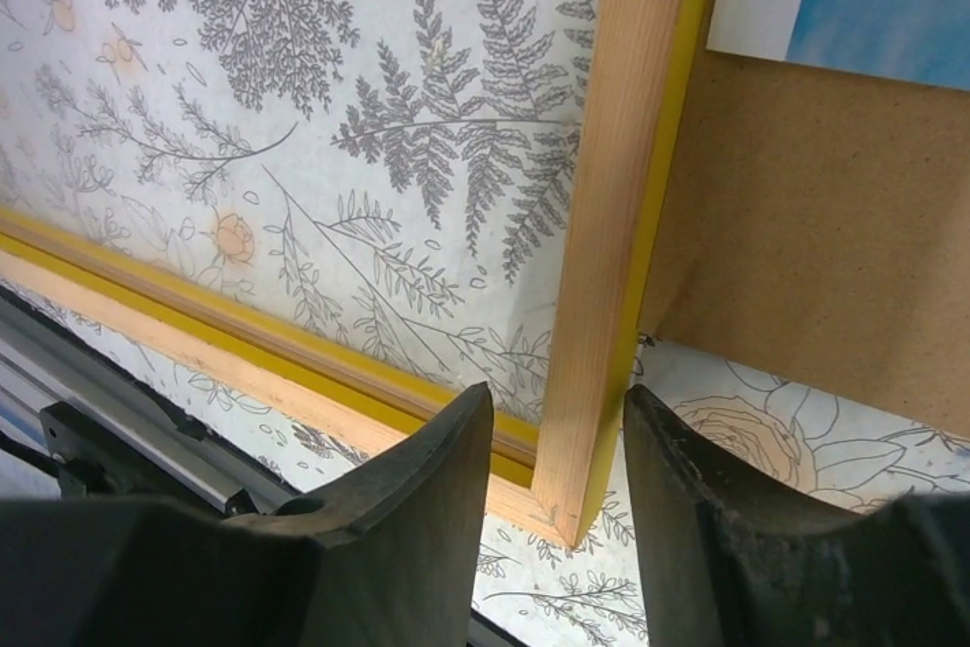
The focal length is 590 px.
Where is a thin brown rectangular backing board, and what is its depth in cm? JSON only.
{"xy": [892, 247], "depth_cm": 11.2}
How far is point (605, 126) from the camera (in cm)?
11.1
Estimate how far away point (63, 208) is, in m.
0.239
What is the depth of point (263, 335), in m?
0.202
